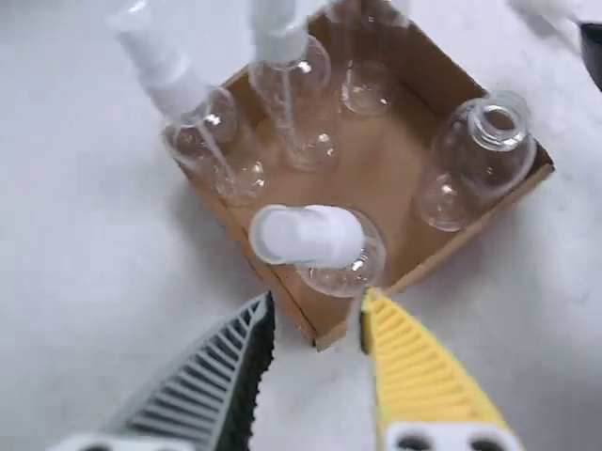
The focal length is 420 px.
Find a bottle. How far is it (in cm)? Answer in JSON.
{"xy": [289, 70], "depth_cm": 19.0}
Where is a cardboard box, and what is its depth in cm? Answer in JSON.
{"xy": [383, 149], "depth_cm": 27.9}
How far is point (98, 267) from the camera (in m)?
0.28
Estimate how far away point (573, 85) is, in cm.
27.5
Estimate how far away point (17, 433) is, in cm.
26.3
